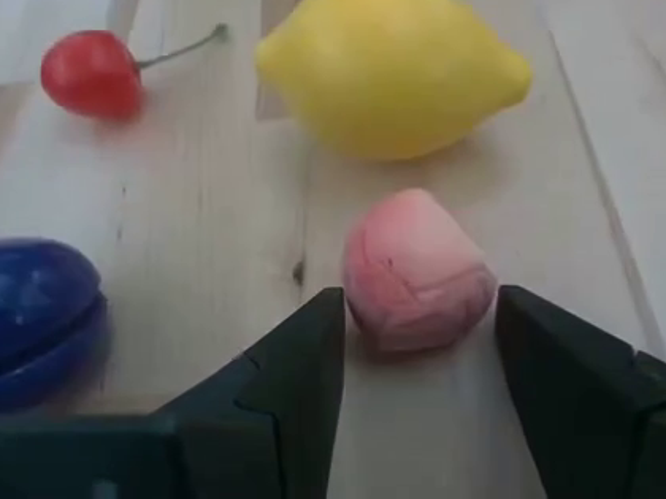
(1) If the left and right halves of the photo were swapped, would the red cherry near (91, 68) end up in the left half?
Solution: no
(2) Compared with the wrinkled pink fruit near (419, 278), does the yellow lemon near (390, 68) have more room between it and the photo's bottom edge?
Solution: yes
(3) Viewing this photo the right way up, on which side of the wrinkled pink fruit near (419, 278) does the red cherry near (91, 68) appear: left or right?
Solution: left
